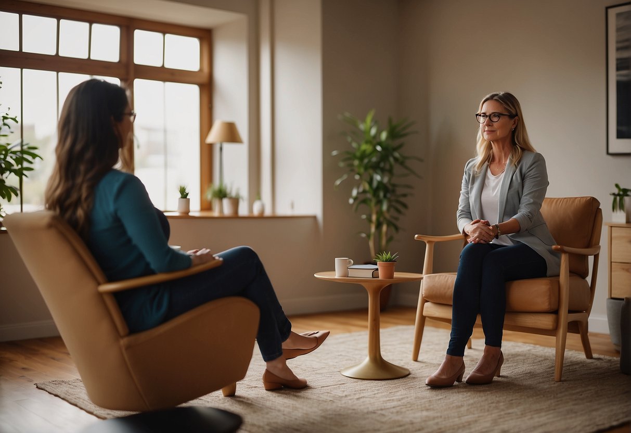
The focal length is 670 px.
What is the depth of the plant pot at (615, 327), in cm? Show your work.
Edge pixels: (619, 298), (616, 350)
True span ≈ 28.7 cm
Span in the image = sqrt((619 - 616)^2 + (350 - 298)^2) = 52 px
Depth = focal length * true span / span in the image = 670 * 28.7 / 52 = 369.8 cm
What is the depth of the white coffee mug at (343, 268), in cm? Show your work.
Edge pixels: (343, 257), (343, 277)
True span ≈ 8.9 cm
Span in the image = 277 - 257 = 20 px
Depth = focal length * true span / span in the image = 670 * 8.9 / 20 = 298.1 cm
